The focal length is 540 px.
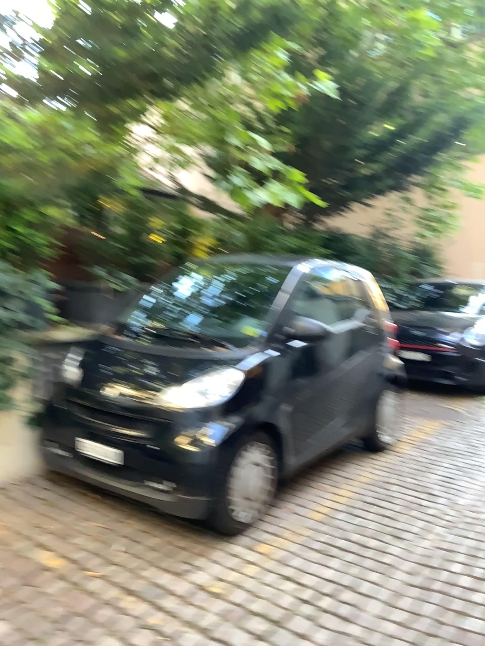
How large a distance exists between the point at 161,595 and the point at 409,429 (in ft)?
9.92

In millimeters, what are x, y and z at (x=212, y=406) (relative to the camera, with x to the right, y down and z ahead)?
(-147, 456, 2709)

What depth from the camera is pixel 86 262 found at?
13.9 ft

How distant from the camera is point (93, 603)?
218 cm

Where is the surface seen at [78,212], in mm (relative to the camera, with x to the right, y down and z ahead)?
(-1242, -792, 4094)

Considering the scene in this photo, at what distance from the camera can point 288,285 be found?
356cm

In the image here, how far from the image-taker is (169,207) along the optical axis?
492 cm

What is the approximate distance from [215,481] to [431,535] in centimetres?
120

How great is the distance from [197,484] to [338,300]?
2.04 m

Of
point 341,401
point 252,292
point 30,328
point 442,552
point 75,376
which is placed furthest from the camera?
point 252,292

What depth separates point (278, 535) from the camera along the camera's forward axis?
2.79 m

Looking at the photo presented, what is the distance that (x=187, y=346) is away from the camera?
118 inches

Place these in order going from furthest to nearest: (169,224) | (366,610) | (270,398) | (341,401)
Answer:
(169,224), (341,401), (270,398), (366,610)

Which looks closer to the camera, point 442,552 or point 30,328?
point 442,552

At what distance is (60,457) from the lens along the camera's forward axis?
9.83 feet

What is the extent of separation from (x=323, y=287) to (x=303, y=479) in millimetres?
1460

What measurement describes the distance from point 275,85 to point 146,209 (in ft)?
5.02

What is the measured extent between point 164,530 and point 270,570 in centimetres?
61

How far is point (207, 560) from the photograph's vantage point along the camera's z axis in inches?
99.1

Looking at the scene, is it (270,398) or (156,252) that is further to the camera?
(156,252)

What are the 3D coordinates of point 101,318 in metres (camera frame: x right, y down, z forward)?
(-1.03, 0.02, 3.96)

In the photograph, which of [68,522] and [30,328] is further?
[30,328]

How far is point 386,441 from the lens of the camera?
14.3 feet
